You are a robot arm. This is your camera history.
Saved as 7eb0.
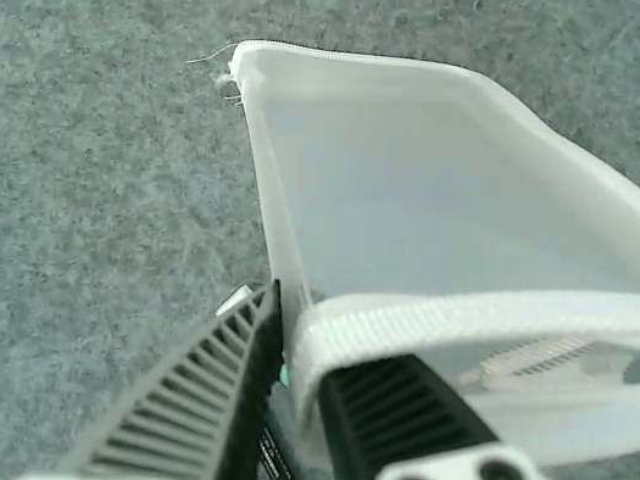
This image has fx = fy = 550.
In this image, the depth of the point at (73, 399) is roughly 10.1 inches.
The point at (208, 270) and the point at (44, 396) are 3.6 inches apart.
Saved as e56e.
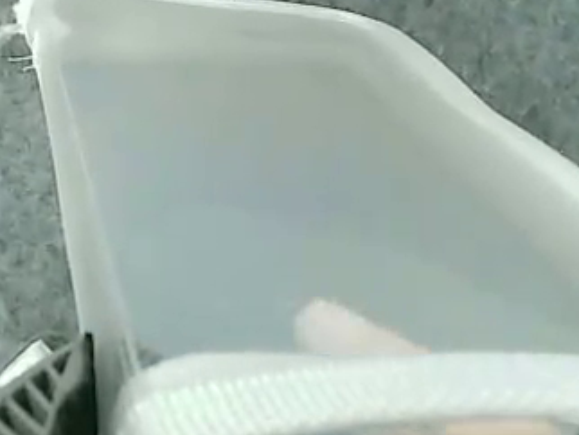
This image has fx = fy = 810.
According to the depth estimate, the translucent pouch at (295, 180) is 10.8 inches from the camera.
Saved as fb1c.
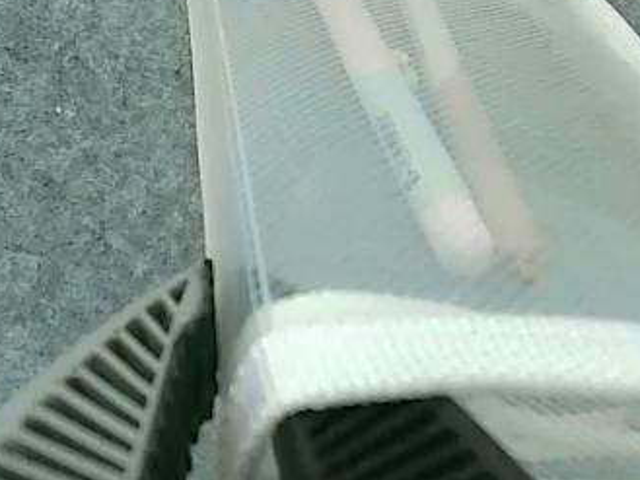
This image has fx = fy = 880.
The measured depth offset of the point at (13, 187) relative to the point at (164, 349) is 5.3 inches.
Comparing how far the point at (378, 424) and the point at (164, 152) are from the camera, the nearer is the point at (378, 424).
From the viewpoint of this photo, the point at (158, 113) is 10.0 inches away.
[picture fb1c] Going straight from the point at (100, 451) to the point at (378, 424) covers 1.2 inches.
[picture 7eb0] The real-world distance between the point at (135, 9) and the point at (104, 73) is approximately 1.3 inches.
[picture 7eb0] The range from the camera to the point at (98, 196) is 10.2 inches.
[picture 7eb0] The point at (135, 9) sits 10.3 inches from the camera.
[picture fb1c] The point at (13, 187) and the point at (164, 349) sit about 6.0 inches from each other.
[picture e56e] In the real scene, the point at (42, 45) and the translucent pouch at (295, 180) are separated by 3.7 inches, point to point.
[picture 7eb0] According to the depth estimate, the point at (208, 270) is 10.3 inches from the camera.
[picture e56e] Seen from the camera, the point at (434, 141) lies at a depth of 11.5 inches.
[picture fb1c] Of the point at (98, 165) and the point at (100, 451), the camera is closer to the point at (100, 451).
